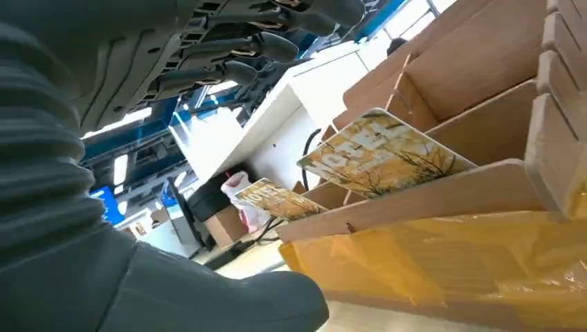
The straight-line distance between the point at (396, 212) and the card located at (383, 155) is 38 mm.
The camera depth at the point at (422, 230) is 141 mm.
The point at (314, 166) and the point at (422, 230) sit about 60 mm from each other.
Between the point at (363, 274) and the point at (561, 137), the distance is 130 mm.
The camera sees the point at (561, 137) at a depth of 103 mm.
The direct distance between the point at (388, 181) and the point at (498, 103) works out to 59 mm.
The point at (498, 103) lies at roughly 131 mm from the camera.
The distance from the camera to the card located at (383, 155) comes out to 127 mm.
